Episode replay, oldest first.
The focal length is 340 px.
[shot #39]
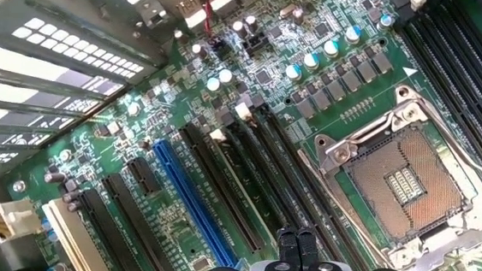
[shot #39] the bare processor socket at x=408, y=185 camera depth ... 7.8 in
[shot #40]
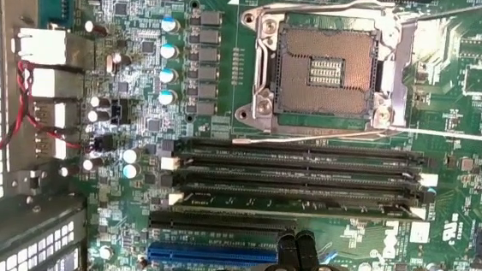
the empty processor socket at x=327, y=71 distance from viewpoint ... 7.8 in
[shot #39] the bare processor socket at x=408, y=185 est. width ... 1.9 in
